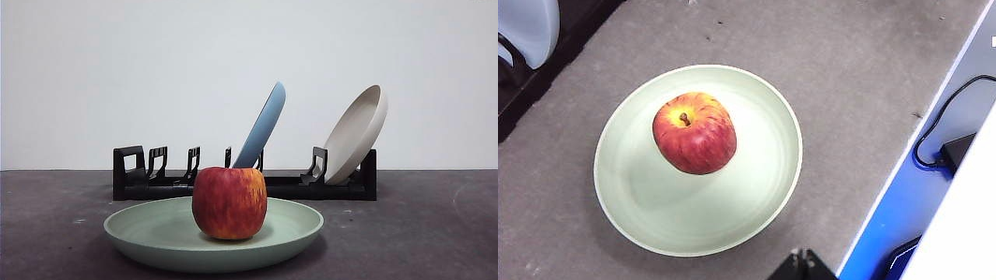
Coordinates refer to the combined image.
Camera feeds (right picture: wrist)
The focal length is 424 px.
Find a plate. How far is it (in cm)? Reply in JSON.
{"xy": [748, 198], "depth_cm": 41.4}
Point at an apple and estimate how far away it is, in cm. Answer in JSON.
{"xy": [695, 131], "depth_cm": 37.3}
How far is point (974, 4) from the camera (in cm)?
48.7
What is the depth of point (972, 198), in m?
0.403
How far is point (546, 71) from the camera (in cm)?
46.5
